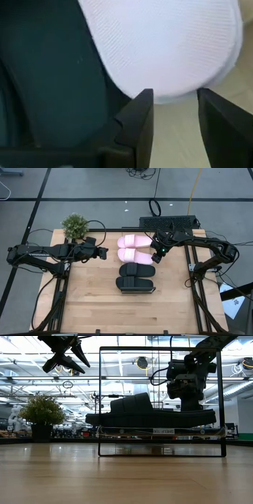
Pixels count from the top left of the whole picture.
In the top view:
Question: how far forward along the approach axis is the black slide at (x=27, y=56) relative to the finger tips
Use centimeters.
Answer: The along-axis distance from the fingertips to the black slide at (x=27, y=56) works out to 6.2 cm.

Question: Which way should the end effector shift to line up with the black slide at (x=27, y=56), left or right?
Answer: Aligning the TCP with the black slide at (x=27, y=56) requires a shift to the left.

